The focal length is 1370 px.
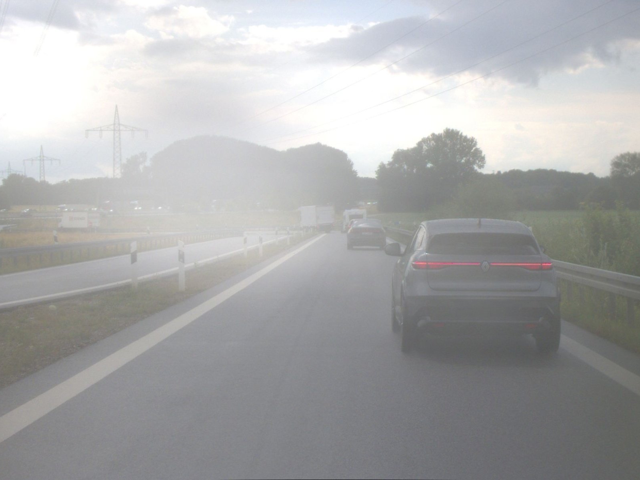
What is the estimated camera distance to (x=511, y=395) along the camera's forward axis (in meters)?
11.8

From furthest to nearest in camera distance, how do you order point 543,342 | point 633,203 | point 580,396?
point 633,203, point 543,342, point 580,396

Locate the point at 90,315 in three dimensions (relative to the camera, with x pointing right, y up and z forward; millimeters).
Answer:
(-3613, -1188, 21627)

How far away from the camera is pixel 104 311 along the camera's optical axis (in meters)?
22.9

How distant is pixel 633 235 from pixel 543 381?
72.1 feet

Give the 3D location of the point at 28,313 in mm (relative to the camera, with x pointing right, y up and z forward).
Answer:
(-4805, -1191, 22616)

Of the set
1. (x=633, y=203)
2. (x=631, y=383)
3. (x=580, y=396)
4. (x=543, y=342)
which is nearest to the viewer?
(x=580, y=396)

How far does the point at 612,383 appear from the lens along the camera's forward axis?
13.8m

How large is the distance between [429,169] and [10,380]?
15.4ft

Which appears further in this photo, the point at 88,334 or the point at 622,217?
the point at 622,217

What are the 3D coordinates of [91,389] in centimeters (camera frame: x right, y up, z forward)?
(-201, -130, 1203)

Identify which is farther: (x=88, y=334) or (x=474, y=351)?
(x=88, y=334)

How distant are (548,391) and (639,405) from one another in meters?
0.97

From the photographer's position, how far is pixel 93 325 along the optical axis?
1978 centimetres

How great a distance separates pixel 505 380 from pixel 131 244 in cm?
1604

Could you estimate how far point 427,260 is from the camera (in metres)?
14.0

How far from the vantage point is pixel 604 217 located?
35.6 meters

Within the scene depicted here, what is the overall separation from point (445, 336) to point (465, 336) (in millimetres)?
199

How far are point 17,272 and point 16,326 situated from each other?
86.3ft

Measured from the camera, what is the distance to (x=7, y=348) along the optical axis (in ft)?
55.2

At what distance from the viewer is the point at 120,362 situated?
46.8 ft

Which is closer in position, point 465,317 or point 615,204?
point 465,317

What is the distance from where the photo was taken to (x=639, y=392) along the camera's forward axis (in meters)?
12.2
